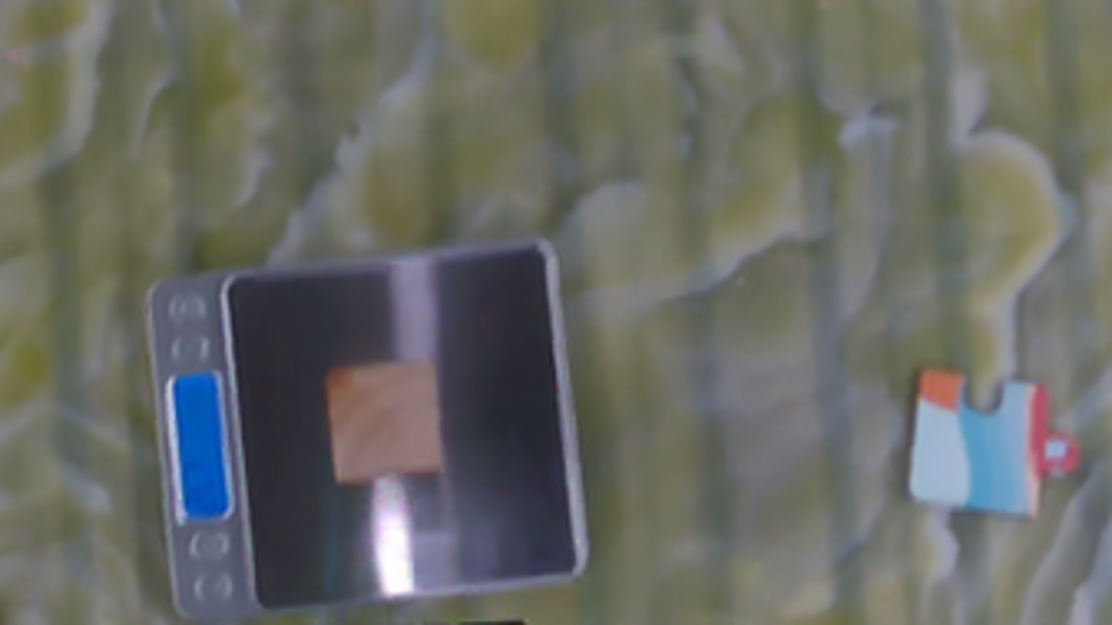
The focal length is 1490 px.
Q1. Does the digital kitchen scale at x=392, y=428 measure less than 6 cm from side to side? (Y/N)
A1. N

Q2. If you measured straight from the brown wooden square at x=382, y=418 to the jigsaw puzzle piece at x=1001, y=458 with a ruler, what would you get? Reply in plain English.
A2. 20.2 cm

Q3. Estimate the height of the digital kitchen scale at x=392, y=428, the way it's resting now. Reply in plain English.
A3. It stands 4.4 cm high.

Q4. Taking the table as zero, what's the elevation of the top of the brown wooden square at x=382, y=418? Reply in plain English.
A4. It reaches 4.4 cm.

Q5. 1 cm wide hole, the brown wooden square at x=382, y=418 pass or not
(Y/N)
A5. N

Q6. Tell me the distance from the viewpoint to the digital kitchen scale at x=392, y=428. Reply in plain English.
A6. Looks like 43.1 cm.

